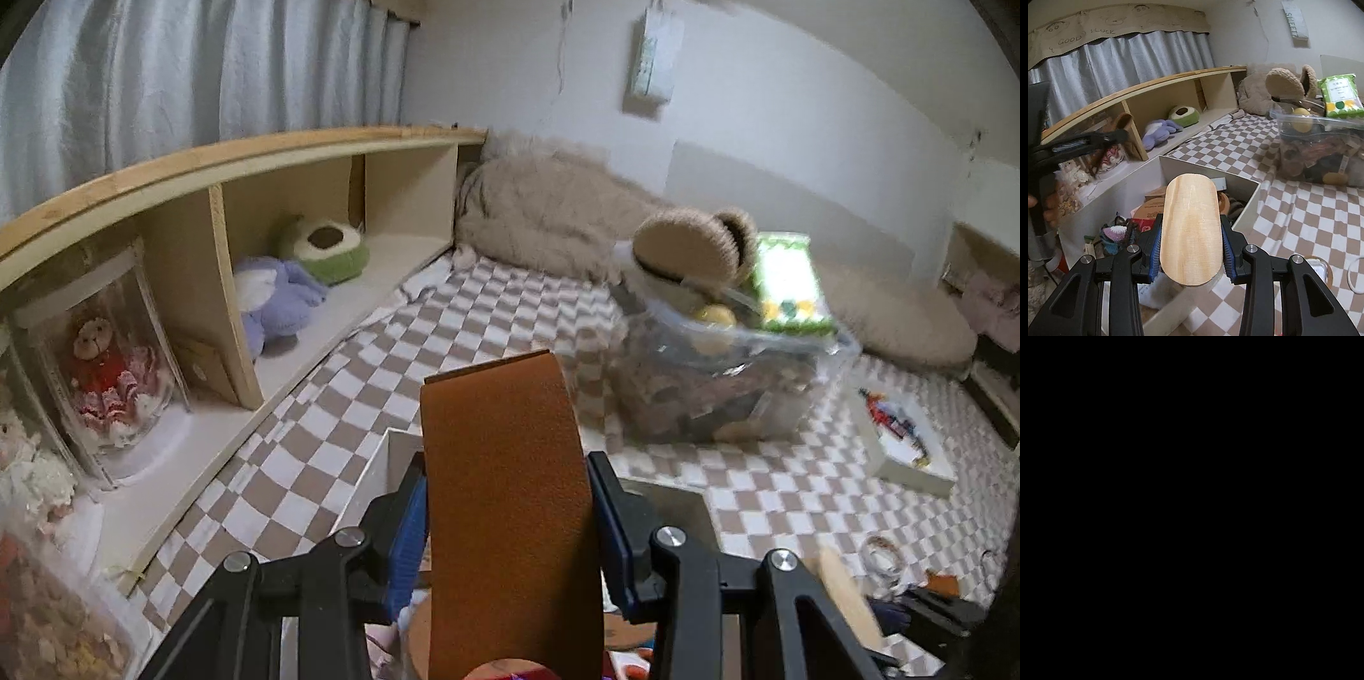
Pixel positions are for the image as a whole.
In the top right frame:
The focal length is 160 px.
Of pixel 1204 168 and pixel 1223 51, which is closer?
pixel 1204 168

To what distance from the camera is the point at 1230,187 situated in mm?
300

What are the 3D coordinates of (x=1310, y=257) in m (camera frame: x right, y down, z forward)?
(0.213, 0.159, 0.203)

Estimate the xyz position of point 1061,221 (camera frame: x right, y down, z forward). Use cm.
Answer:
(-37.8, 14.4, 31.0)

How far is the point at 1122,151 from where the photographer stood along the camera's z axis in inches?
23.86

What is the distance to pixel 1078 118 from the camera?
376mm

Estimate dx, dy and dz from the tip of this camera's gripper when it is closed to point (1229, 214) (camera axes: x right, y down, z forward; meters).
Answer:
(0.059, 0.033, 0.128)

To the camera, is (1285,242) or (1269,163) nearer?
(1285,242)

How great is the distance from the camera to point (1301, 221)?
28.2 cm

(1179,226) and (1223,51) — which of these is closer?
(1179,226)

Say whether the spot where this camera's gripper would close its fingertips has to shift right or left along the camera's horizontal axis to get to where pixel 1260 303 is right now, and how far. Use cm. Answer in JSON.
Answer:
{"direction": "right", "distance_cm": 2.8}

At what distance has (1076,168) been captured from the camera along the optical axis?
48.5 centimetres

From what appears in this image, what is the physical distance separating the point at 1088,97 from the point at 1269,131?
89.1 centimetres

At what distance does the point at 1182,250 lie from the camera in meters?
0.086

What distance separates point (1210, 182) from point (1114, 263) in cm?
9.2

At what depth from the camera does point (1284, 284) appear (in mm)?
58

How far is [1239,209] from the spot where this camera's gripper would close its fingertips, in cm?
15.2

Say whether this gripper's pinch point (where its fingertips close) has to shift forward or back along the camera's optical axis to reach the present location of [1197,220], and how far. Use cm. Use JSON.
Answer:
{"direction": "back", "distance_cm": 2.6}

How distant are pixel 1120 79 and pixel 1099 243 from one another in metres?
0.804

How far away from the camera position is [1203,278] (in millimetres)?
74

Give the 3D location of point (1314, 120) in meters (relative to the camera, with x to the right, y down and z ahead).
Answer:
(0.268, -0.112, 0.277)

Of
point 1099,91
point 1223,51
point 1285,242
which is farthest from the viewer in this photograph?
point 1223,51

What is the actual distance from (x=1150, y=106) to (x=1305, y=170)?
0.791 meters

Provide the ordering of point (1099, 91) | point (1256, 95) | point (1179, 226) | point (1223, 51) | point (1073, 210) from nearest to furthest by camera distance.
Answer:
1. point (1179, 226)
2. point (1073, 210)
3. point (1099, 91)
4. point (1256, 95)
5. point (1223, 51)

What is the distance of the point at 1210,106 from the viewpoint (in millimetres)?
1100

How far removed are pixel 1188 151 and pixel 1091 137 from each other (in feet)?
1.675

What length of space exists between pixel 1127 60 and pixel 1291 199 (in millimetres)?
1002
